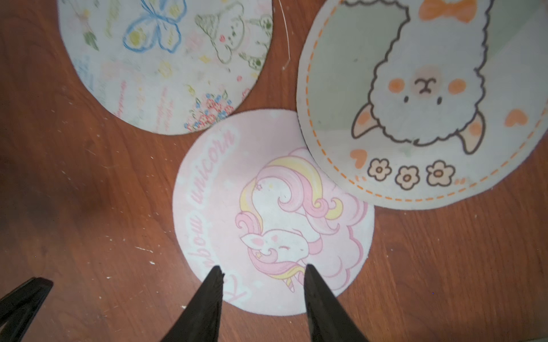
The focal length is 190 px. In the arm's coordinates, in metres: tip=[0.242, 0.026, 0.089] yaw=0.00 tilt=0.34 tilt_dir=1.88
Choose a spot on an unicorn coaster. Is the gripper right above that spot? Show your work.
Unicorn coaster: pixel (263, 216)
Where the gripper would land: (276, 216)
Gap right in the image ~ -0.011 m
Gap up in the image ~ -0.001 m
Image right, in the arm's axes = (cos(yaw), sin(yaw)) = (cos(0.00), sin(0.00)) = (1.000, 0.000)
Image up, in the arm's axes = (-sin(yaw), cos(yaw)) = (0.000, 1.000)
Move = gap right * image right + gap up * image up = -0.011 * (1.000, 0.000) + (-0.001) * (0.000, 1.000) = (-0.011, -0.001) m
Goal = tip + move = (0.242, 0.026) + (-0.011, -0.001) = (0.231, 0.025) m
Distance to move = sqrt((-0.011)**2 + (-0.001)**2) = 0.011 m
Lined up (within 0.02 m)? 0.011 < 0.02, so yes
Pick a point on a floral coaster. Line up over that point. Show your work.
Floral coaster: pixel (423, 82)
Where the gripper would land: (276, 216)
Gap right in the image ~ 0.109 m
Gap up in the image ~ 0.103 m
Image right, in the arm's axes = (cos(yaw), sin(yaw)) = (cos(0.00), sin(0.00)) = (1.000, 0.000)
Image up, in the arm's axes = (-sin(yaw), cos(yaw)) = (0.000, 1.000)
Move = gap right * image right + gap up * image up = 0.109 * (1.000, 0.000) + 0.103 * (0.000, 1.000) = (0.109, 0.103) m
Goal = tip + move = (0.242, 0.026) + (0.109, 0.103) = (0.351, 0.129) m
Distance to move = sqrt(0.109**2 + 0.103**2) = 0.150 m
Already lined up (within 0.02 m)? 0.150 >= 0.02, so no
